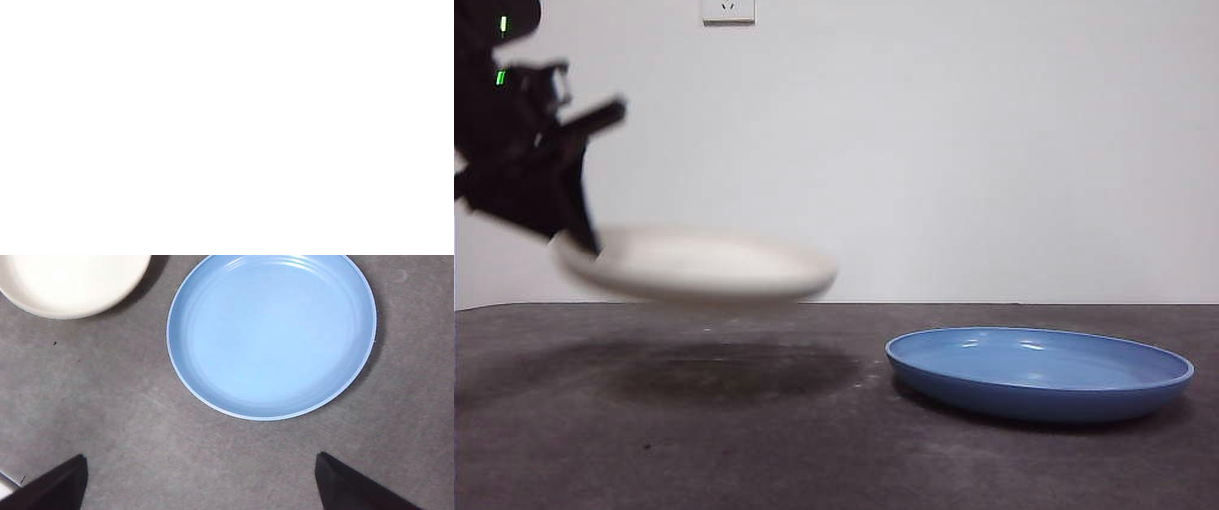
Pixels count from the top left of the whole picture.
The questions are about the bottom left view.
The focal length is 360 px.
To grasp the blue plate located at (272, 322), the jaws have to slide right.
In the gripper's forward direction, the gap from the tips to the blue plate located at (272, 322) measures 26.4cm.
